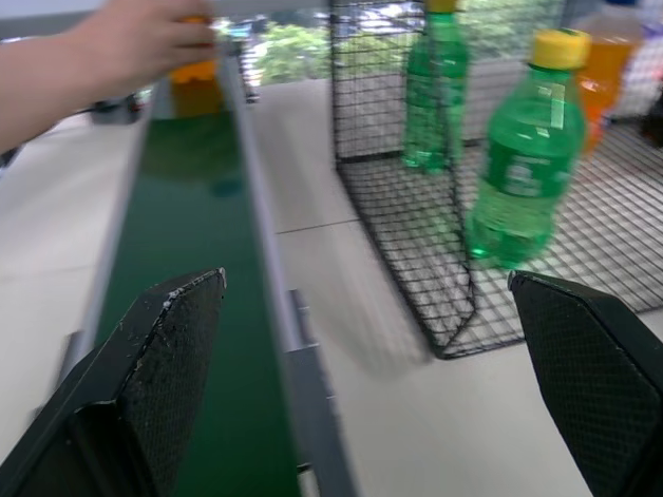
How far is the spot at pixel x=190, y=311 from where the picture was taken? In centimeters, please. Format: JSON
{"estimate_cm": 8.0}
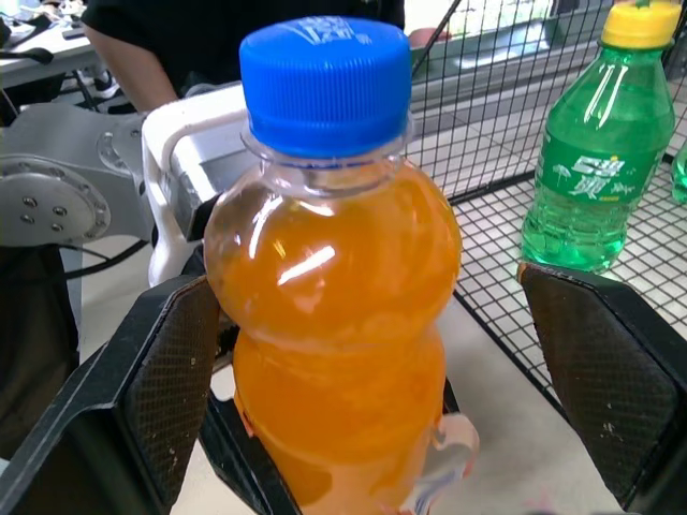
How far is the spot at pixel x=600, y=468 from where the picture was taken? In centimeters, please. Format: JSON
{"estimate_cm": 7.3}
